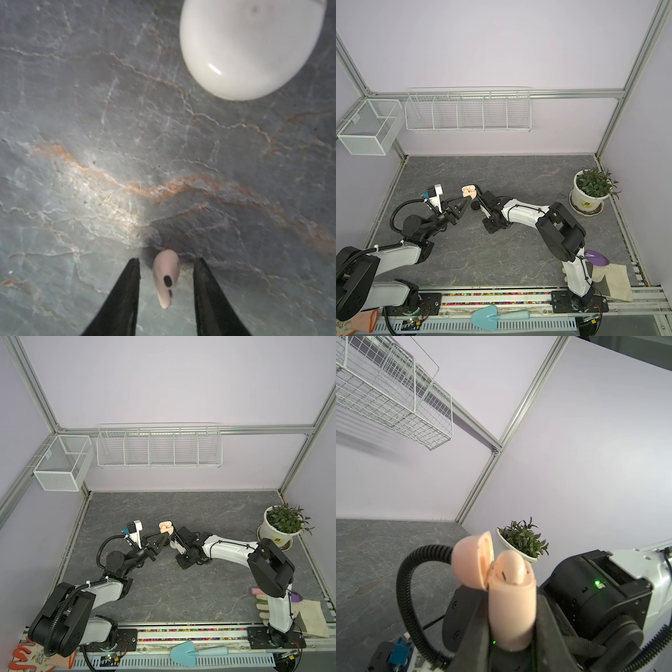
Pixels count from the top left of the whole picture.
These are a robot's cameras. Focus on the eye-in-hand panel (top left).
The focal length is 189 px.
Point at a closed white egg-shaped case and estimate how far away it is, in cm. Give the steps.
Position in the image: (250, 46)
Edge pixels: (181, 50), (312, 50)
Span in pixels = 312 − 181 = 131 px
Actual span ≈ 4.6 cm
Depth = focal length × actual span / span in pixels = 189 × 4.6 / 131 = 6.6 cm
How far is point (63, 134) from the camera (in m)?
0.099
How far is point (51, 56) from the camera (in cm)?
9.3
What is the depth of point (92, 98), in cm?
9.4
